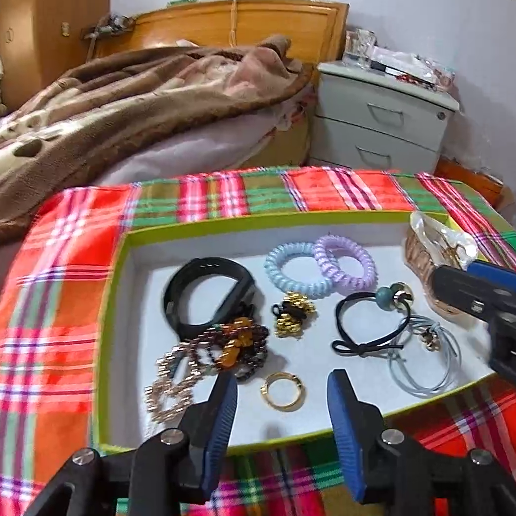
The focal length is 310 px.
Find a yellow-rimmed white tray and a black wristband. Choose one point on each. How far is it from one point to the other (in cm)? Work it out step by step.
Yellow-rimmed white tray: pixel (135, 336), depth ~ 17.5 cm
Black wristband: pixel (234, 306), depth ~ 17.4 cm
Gap in the image plane ~ 6.7 cm
Depth gap = 17.5 - 17.4 = 0.1 cm
Straight-line distance = sqrt(gap in the image plane**2 + depth gap**2) = sqrt(6.7**2 + 0.1**2) = 6.7 cm
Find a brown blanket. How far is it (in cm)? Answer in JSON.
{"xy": [149, 88], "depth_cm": 70.8}
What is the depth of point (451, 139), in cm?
86.5
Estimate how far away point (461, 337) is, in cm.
19.6
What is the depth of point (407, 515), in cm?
4.9
